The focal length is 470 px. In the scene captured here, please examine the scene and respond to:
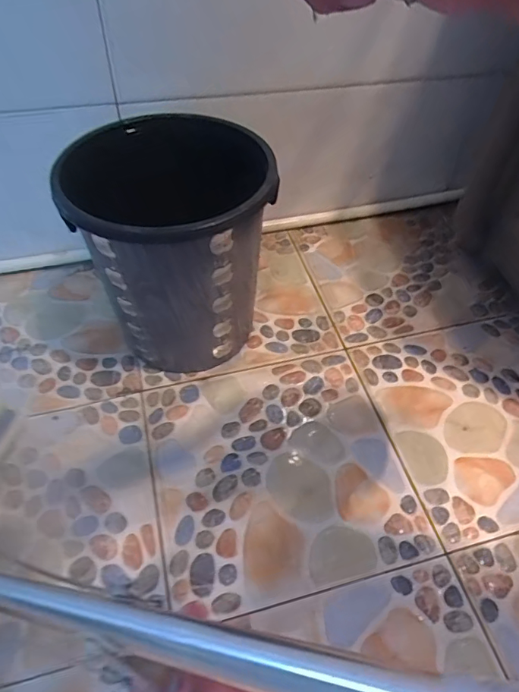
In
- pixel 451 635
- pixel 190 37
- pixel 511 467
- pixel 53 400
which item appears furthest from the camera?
pixel 53 400

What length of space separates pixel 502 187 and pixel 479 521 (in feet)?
1.48

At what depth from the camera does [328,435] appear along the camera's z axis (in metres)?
0.62

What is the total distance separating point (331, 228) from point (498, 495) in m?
0.54

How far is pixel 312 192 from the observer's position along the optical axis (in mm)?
877

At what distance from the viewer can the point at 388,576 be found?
504mm

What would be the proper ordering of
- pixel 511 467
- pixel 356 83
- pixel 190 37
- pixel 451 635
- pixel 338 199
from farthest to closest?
pixel 338 199 → pixel 356 83 → pixel 511 467 → pixel 190 37 → pixel 451 635

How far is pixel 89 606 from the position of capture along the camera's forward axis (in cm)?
28.9

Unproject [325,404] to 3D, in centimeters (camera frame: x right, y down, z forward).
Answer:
(9.0, 7.9, 64.6)

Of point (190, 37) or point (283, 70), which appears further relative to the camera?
point (283, 70)

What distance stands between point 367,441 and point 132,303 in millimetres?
339

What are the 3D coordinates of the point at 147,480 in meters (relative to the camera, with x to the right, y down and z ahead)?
(-0.135, 0.162, 0.570)

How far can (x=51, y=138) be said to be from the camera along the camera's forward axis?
717 mm

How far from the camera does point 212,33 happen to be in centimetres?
53.3

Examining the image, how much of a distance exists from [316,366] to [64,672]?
454 millimetres

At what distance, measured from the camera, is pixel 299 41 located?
596mm

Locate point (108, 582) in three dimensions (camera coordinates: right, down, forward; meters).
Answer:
(-0.158, 0.247, 0.496)

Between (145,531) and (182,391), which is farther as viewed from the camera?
(182,391)

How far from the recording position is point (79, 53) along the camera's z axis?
0.52 meters

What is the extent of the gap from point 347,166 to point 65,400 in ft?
2.01

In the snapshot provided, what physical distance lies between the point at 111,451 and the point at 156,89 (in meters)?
0.49

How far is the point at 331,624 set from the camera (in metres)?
0.47
